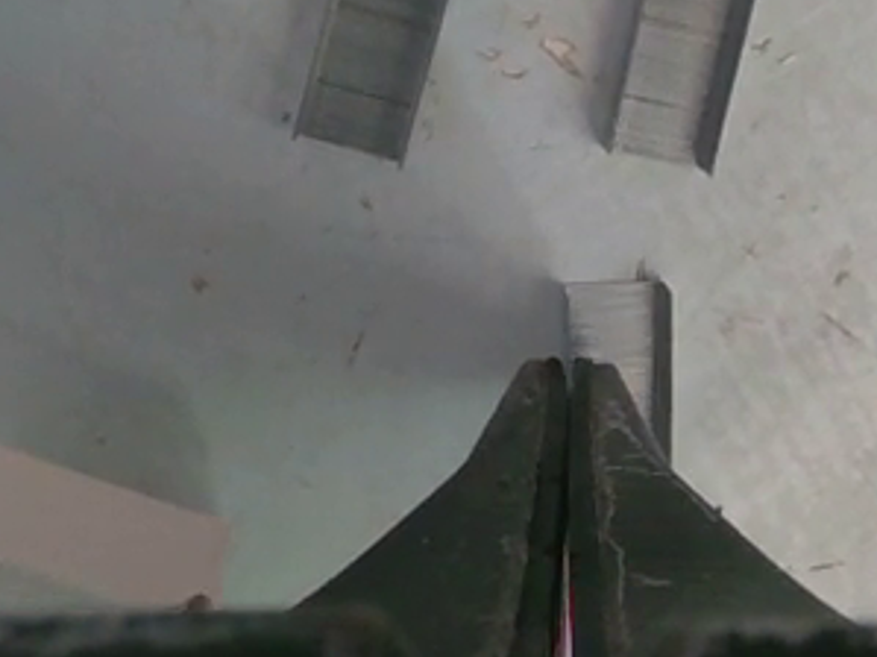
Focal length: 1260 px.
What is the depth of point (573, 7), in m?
0.148
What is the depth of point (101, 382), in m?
0.151
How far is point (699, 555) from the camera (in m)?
0.087
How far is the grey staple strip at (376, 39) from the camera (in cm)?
14.6
